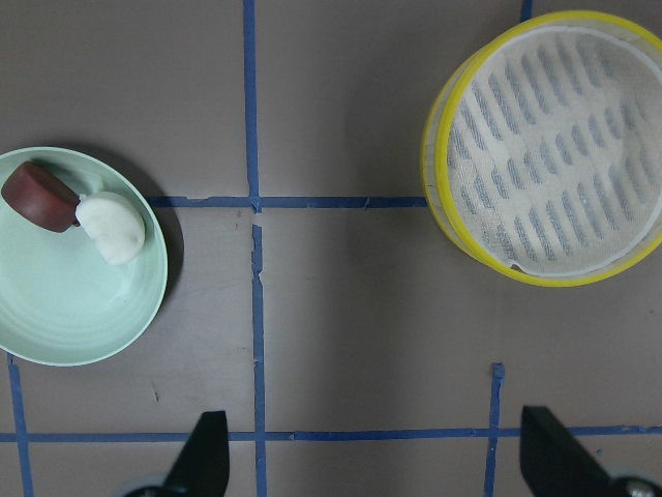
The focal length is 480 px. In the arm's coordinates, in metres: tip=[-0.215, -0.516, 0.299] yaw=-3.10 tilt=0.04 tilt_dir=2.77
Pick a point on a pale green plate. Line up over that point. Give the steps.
Pale green plate: pixel (72, 310)
Where the gripper would land: (337, 268)
Error right in the image ≈ -0.256 m
Error up in the image ≈ -0.032 m
Image right, in the arm's axes = (cos(yaw), sin(yaw)) = (cos(-3.10), sin(-3.10)) = (-0.999, -0.042)
Image up, in the arm's axes = (-sin(yaw), cos(yaw)) = (0.042, -0.999)
Move = error right × image right + error up × image up = -0.256 × (-0.999, -0.042) + (-0.032) × (0.042, -0.999) = (0.254, 0.043) m
Goal = tip + move = (-0.215, -0.516) + (0.254, 0.043) = (0.039, -0.473) m
Length of the move = √(0.254² + 0.043²) = 0.258 m
Already lined up (within 0.02 m)? 0.258 ≥ 0.02, so no
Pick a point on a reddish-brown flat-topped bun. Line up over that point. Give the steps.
Reddish-brown flat-topped bun: pixel (33, 192)
Where the gripper would land: (337, 268)
Error right in the image ≈ -0.257 m
Error up in the image ≈ 0.081 m
Image right, in the arm's axes = (cos(yaw), sin(yaw)) = (cos(-3.10), sin(-3.10)) = (-0.999, -0.042)
Image up, in the arm's axes = (-sin(yaw), cos(yaw)) = (0.042, -0.999)
Move = error right × image right + error up × image up = -0.257 × (-0.999, -0.042) + 0.081 × (0.042, -0.999) = (0.260, -0.070) m
Goal = tip + move = (-0.215, -0.516) + (0.260, -0.070) = (0.045, -0.586) m
Length of the move = √(0.260² + (-0.070)²) = 0.269 m
Already lined up (within 0.02 m)? 0.269 ≥ 0.02, so no
